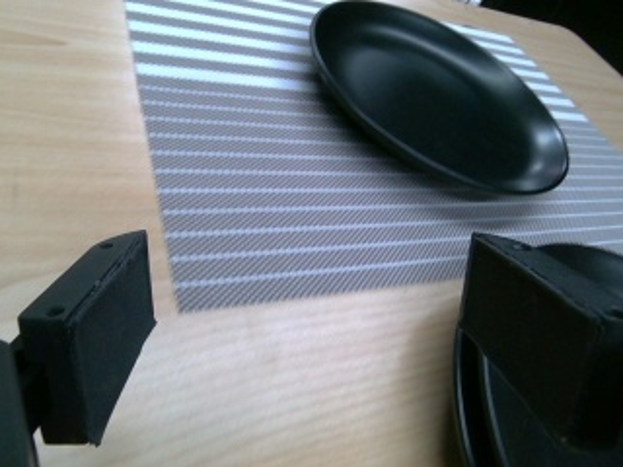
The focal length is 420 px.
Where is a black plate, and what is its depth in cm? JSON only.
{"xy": [442, 88], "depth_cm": 35.1}
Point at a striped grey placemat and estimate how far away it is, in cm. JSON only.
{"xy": [267, 195], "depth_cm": 22.6}
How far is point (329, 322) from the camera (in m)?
0.19
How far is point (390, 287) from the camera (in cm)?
21.8
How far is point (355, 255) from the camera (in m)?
0.22
